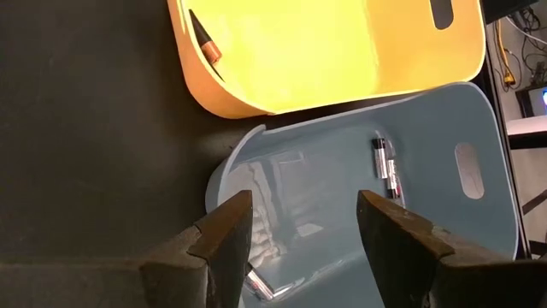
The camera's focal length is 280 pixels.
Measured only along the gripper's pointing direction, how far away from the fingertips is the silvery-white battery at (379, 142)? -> It's 8.6 inches.
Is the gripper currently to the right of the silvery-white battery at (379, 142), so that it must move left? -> No
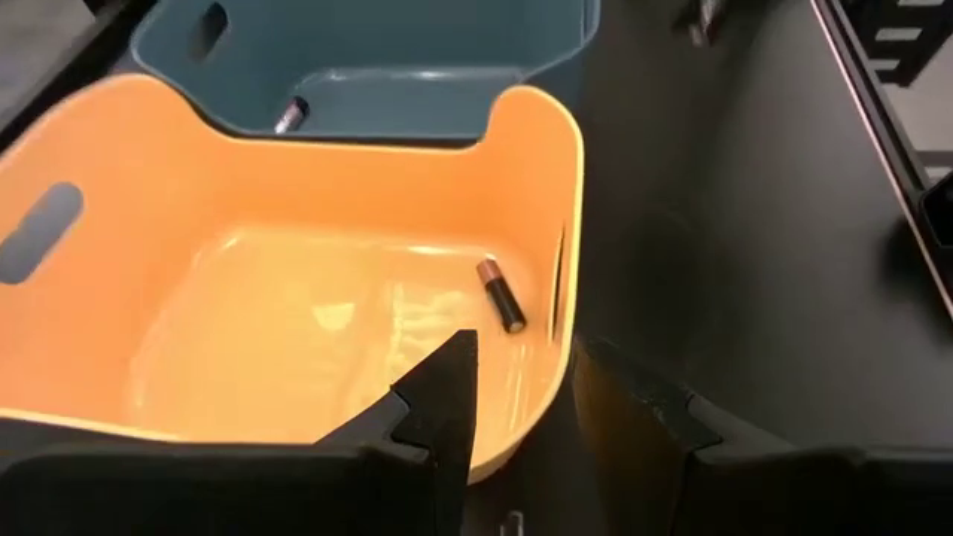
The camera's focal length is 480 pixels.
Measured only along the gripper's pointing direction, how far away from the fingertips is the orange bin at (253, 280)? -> It's 8.2 inches.
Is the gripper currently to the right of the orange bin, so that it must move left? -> Yes
